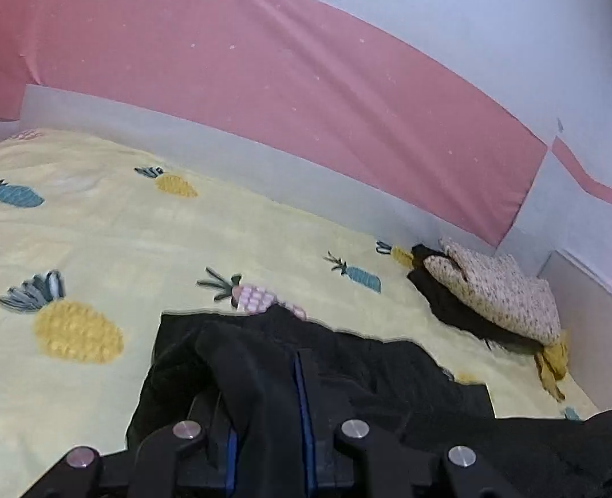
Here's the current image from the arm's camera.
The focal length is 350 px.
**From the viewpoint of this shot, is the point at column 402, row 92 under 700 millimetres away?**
no

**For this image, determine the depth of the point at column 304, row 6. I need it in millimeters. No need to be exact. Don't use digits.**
eight hundred one millimetres

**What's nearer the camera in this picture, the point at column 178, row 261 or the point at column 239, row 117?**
the point at column 178, row 261

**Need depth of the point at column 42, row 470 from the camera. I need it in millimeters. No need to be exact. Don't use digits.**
one hundred seventy-nine millimetres

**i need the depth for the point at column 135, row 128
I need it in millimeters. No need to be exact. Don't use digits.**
eight hundred seventy-three millimetres

